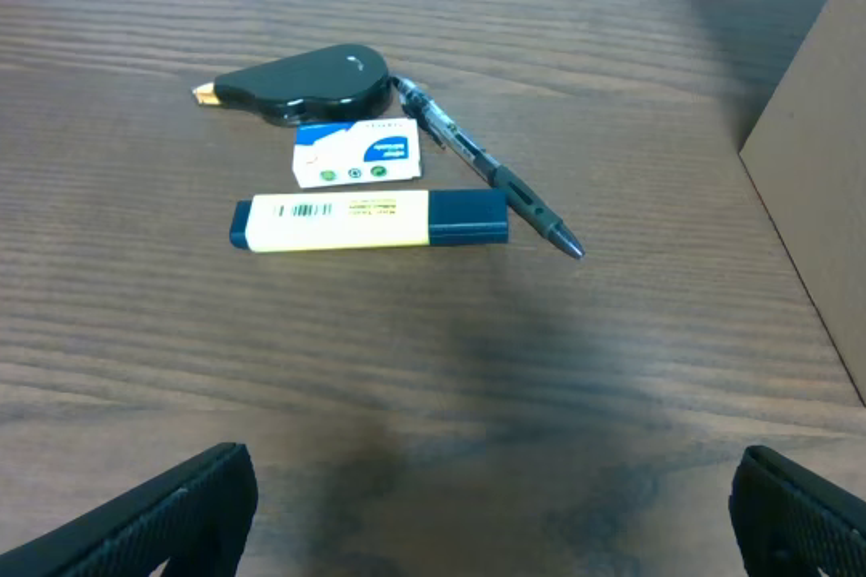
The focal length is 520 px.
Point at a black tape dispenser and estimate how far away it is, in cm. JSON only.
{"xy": [323, 85], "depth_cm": 25.3}
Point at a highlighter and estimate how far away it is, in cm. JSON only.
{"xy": [366, 218], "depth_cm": 21.6}
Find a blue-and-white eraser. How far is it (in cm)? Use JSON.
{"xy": [348, 153], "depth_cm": 23.3}
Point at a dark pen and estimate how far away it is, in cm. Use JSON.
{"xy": [419, 106], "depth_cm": 26.0}
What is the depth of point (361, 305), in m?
0.21
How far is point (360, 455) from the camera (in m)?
0.18
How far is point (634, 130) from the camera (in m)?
0.27
